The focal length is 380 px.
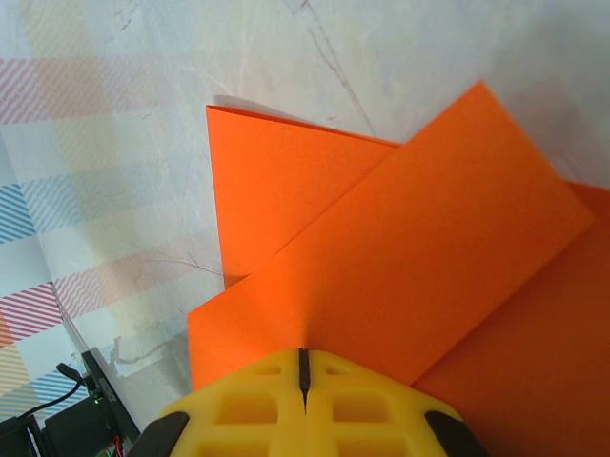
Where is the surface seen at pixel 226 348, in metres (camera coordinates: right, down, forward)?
(-0.024, 0.038, 0.119)

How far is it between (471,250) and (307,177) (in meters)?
0.034

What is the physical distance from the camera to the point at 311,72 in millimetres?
66

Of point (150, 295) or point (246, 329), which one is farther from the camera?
point (150, 295)

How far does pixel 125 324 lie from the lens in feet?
0.850

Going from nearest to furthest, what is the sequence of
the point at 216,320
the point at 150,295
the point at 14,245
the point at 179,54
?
the point at 179,54
the point at 216,320
the point at 150,295
the point at 14,245

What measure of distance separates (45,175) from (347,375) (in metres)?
0.350

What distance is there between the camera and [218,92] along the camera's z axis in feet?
0.292

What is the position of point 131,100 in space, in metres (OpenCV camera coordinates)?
(-0.060, -0.046, 0.131)

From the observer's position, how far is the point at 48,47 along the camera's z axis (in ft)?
0.625

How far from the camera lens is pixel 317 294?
0.082 meters

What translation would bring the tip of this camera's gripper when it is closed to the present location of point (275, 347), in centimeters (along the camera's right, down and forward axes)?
(-0.8, -0.3, 0.8)

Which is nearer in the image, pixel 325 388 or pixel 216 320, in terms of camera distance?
pixel 325 388

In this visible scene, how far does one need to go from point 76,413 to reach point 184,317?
356mm

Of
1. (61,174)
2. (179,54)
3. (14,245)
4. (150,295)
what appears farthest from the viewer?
(14,245)

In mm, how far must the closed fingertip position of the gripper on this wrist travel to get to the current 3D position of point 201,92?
75

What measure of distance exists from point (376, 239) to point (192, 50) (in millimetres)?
67

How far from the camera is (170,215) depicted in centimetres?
13.6

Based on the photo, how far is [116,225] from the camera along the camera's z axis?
19.5 cm

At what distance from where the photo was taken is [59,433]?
0.388 m

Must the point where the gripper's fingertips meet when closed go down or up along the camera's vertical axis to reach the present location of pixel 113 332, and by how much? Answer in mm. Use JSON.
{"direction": "down", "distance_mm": 49}

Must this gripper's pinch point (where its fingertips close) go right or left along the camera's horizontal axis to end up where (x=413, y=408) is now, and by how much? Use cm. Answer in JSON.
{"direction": "right", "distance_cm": 1.8}

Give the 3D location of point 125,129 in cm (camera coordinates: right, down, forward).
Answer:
(-6.8, -3.9, 14.4)

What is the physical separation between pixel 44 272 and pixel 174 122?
650 mm

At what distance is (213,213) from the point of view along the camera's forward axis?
110 mm

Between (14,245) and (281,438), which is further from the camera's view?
(14,245)
